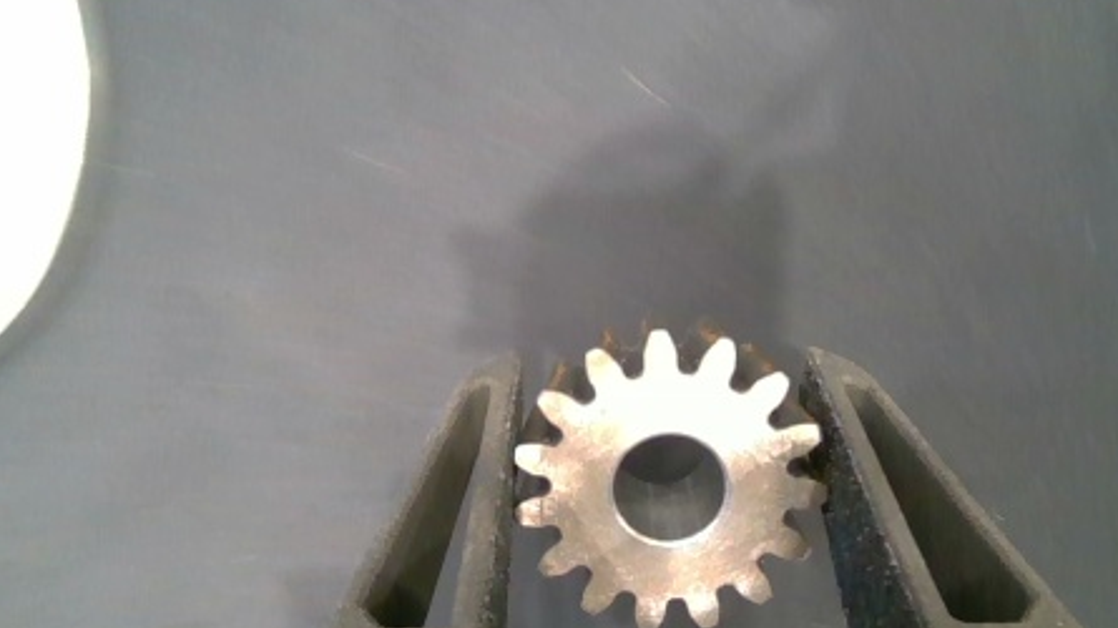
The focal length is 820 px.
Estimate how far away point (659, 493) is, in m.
0.119
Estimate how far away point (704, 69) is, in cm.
14.4
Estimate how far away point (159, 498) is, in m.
0.168
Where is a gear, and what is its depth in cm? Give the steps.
Location: (664, 516)
Endpoints: (663, 329), (674, 598)
Apparent size = √((674 - 663)² + (598 - 329)²) = 269 px
True size ≈ 3.5 cm
Depth = focal length × true size / apparent size = 820 × 3.5 / 269 = 10.7 cm
